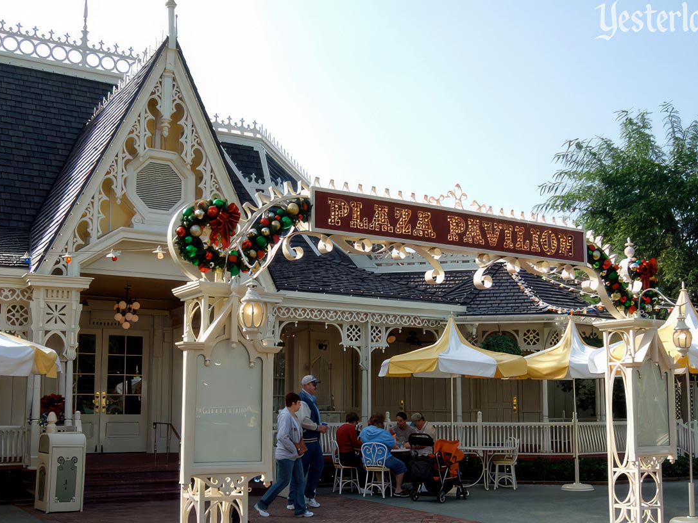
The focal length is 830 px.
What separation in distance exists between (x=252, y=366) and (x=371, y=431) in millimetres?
5468

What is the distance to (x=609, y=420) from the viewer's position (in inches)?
403

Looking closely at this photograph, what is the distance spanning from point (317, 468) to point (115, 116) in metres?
7.61

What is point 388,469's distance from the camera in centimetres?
1315

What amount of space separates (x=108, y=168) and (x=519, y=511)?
28.0ft

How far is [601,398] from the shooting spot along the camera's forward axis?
18857mm

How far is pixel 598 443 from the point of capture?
17.1 metres

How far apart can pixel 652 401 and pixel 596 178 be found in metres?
13.1

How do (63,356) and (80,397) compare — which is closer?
(63,356)

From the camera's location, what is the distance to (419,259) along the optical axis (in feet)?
66.5

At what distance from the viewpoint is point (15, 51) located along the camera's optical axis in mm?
18505

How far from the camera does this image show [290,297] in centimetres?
1577

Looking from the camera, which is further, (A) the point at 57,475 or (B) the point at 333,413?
(B) the point at 333,413

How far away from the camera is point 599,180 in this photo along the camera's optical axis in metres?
22.5

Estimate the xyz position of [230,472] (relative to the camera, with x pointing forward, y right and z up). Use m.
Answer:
(7.66, -1.09, -1.94)

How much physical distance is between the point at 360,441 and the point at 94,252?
17.6 ft

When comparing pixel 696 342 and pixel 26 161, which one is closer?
pixel 696 342

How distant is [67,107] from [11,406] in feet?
23.2

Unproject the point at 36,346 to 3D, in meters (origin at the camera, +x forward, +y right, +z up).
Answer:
(10.84, -4.08, -1.11)

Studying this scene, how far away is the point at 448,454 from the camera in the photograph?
12.7 meters

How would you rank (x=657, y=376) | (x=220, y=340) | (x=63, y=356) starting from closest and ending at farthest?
(x=220, y=340) → (x=657, y=376) → (x=63, y=356)

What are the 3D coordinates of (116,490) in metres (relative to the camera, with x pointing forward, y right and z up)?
(13.06, -3.66, -3.61)

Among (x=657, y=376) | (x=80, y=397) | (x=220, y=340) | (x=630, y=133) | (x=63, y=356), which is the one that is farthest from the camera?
(x=630, y=133)
